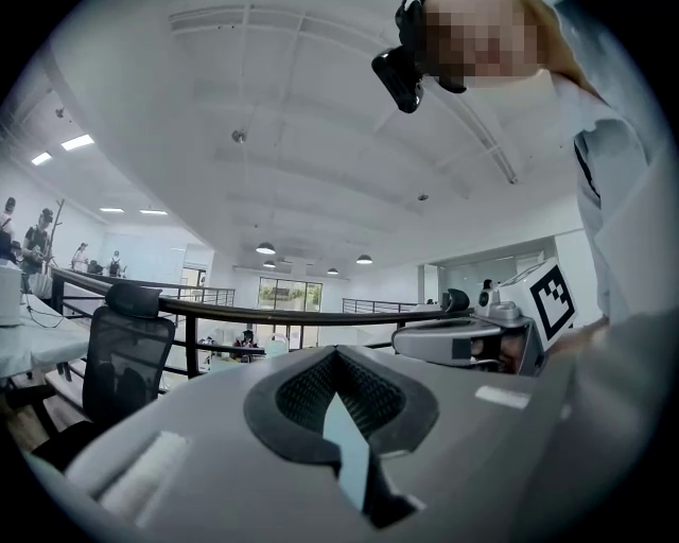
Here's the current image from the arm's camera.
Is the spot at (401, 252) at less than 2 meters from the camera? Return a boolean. False
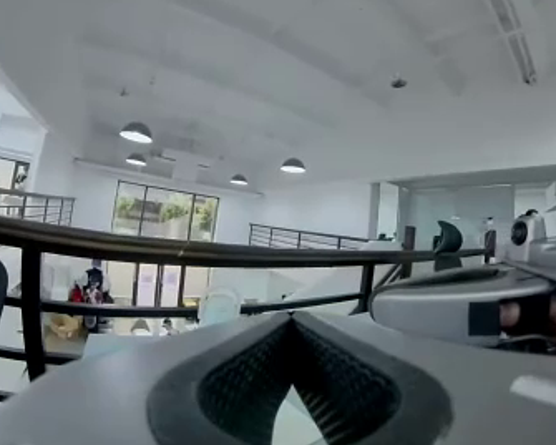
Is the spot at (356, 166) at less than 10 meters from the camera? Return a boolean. True
